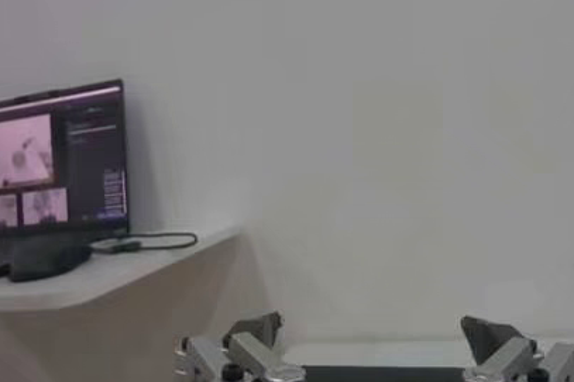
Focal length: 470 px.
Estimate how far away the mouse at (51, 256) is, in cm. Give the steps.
True size ≈ 8.7 cm
Edge pixels: (11, 264), (91, 250)
Apparent size = √((91 - 11)² + (264 - 250)²) = 81 px
Distance from the camera = focal length × true size / apparent size = 470 × 8.7 / 81 = 50.5 cm
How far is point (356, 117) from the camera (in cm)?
68.6
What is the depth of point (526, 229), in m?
0.649
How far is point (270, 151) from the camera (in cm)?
71.8
